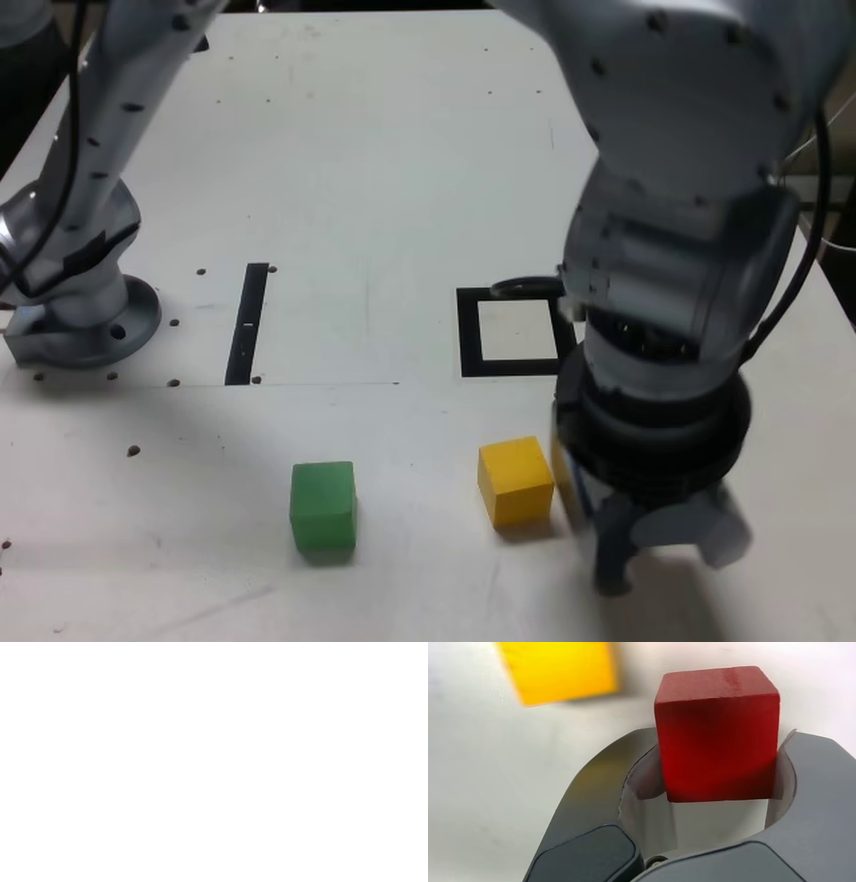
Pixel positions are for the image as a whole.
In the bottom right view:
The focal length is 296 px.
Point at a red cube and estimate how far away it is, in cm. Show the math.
Location: (717, 735)
Opposite edges: (658, 739), (778, 731)
Apparent span = √((778 − 658)² + (739 − 731)²) = 120 px
True span ≈ 3.8 cm
Distance from the camera = focal length × true span / apparent span = 296 × 3.8 / 120 = 9.4 cm
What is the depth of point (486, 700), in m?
0.158
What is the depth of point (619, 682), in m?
0.158
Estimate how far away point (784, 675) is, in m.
0.162
